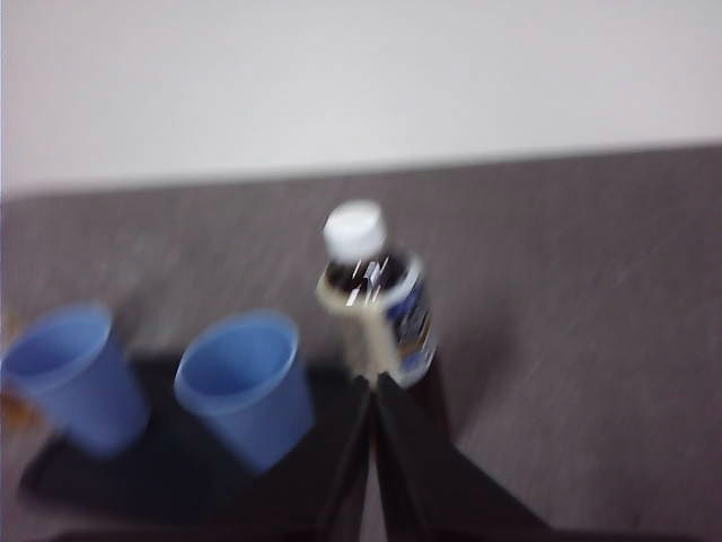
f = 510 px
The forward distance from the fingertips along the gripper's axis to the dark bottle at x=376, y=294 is 0.143 meters.
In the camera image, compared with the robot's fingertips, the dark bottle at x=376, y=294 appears higher.
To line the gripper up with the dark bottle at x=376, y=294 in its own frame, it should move 0.003 meters to the right and 0.038 meters down.
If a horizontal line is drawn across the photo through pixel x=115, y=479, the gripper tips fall above it.
